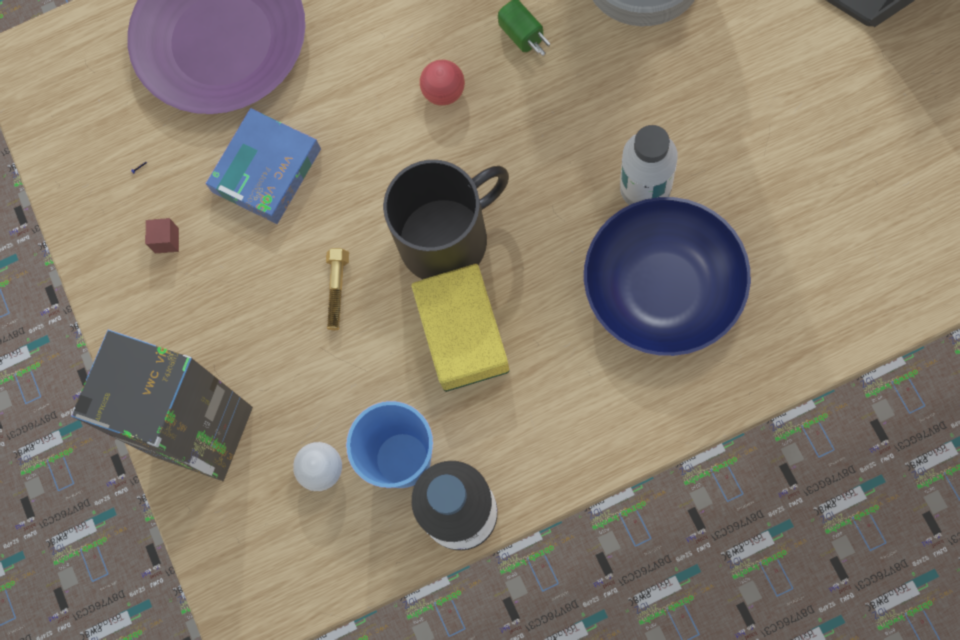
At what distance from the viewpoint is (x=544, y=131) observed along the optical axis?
1.233 metres

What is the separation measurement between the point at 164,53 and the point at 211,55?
0.152 ft

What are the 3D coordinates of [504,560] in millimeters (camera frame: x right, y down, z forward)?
(38, 369, 1988)

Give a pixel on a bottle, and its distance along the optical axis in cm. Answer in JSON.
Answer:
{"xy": [648, 165], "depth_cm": 111.9}

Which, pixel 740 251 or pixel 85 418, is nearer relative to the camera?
pixel 85 418

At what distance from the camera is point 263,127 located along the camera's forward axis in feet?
4.028

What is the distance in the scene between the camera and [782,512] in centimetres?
197.7

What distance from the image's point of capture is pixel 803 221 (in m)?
1.191

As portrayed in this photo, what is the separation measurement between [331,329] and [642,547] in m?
0.941

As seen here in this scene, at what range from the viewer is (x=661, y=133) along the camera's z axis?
1107mm

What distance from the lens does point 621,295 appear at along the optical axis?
1.181 metres

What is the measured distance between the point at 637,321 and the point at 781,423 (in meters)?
0.914

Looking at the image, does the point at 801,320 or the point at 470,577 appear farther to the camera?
the point at 470,577

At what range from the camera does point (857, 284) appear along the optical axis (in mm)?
1172

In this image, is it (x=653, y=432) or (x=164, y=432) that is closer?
(x=164, y=432)

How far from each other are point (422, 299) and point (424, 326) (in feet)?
0.081

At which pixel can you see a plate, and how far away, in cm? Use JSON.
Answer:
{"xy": [214, 50], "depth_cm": 127.6}

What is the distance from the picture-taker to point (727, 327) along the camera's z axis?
113.5 cm

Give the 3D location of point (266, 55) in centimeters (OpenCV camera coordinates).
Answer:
(-20.9, -25.9, 127.0)
